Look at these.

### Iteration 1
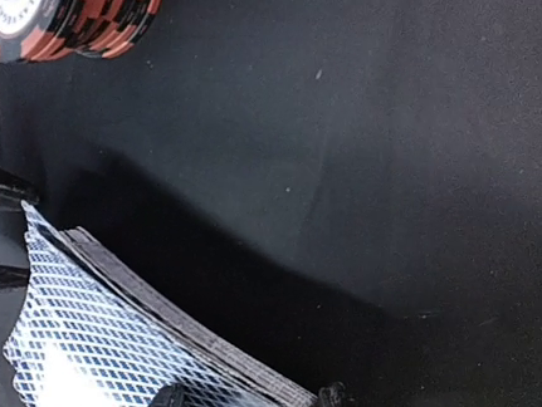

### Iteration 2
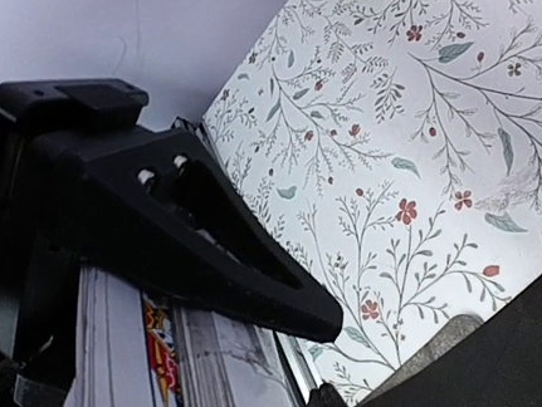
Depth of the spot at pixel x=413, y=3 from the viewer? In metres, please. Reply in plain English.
Roughly 0.357 m from the viewpoint.
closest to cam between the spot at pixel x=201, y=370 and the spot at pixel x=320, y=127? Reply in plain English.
The spot at pixel x=201, y=370 is closer.
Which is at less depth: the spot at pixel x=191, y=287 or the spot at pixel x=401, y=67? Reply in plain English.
I'd say the spot at pixel x=191, y=287.
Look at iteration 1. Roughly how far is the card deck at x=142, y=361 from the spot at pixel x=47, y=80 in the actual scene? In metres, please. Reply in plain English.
Looks like 0.094 m.
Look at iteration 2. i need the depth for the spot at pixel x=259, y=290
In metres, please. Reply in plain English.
Close to 0.099 m.
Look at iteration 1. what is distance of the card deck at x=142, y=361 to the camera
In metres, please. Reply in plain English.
It's roughly 0.095 m from the lens.
